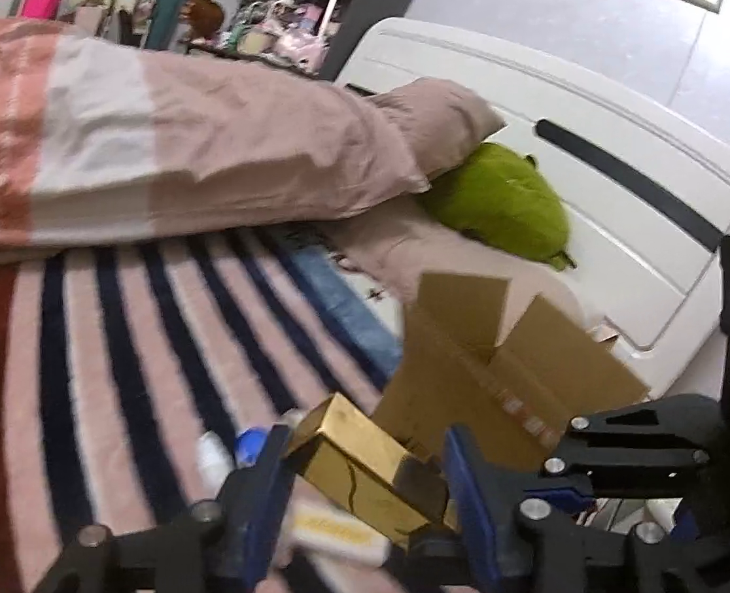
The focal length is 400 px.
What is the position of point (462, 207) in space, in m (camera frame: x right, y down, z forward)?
(0.197, -0.182, 0.784)

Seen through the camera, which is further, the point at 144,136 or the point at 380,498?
the point at 144,136

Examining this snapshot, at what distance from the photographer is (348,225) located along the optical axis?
0.70m

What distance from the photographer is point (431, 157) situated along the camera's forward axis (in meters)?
0.69

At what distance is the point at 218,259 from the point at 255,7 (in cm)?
216.7

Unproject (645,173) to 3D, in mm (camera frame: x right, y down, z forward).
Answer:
(612, -285, 698)

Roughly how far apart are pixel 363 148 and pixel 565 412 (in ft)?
1.61

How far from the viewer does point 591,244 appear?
0.79 m

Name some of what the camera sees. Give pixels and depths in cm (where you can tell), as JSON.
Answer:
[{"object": "cardboard box", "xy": [496, 384]}, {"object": "striped blanket", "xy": [64, 384], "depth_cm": 26.2}, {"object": "white tube", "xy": [335, 535], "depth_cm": 24.9}]

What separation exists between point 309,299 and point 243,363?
6.88 inches

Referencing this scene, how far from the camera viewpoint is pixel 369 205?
0.64 metres

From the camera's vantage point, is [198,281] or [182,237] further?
[182,237]

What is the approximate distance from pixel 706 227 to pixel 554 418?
2.101 ft

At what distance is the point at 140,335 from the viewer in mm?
354

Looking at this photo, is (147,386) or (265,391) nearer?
(147,386)

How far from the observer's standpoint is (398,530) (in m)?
0.11

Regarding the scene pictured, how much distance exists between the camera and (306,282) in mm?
578

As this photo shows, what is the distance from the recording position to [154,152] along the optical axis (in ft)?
1.41
